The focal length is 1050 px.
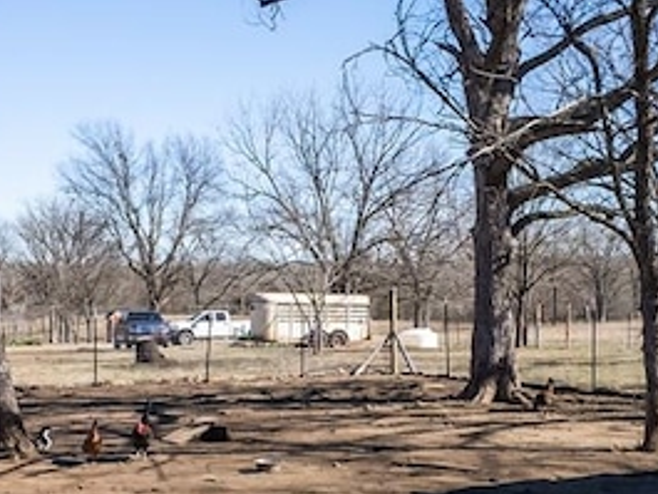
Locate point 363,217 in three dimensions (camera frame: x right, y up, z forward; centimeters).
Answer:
(145, 119, 4358)

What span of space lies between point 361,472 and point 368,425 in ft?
15.0

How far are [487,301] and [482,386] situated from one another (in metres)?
1.61

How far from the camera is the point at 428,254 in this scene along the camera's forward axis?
4579cm

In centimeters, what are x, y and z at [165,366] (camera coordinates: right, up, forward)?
(-525, -385, 3354)

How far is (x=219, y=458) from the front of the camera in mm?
13157

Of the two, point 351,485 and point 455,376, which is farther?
point 455,376

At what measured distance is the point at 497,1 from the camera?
59.1ft

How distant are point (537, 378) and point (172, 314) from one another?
163 feet

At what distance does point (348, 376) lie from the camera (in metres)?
27.1

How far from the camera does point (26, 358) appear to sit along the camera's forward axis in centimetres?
3987

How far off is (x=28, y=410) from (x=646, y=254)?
1229 centimetres

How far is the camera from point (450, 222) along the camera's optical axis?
42.1 m

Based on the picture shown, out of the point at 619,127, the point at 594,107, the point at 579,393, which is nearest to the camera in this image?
the point at 619,127

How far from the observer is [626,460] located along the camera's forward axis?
500 inches

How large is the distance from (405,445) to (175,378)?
48.7 ft

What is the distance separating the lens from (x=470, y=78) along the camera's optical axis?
18476mm

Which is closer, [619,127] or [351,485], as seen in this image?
[351,485]

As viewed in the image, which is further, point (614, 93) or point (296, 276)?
point (296, 276)

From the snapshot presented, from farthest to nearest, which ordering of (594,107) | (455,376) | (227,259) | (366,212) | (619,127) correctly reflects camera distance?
(227,259) > (366,212) > (455,376) > (594,107) > (619,127)

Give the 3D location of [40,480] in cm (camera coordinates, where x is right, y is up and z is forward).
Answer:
(-326, -265, 1176)

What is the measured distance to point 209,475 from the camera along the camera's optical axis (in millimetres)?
11884

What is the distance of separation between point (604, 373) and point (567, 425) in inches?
487
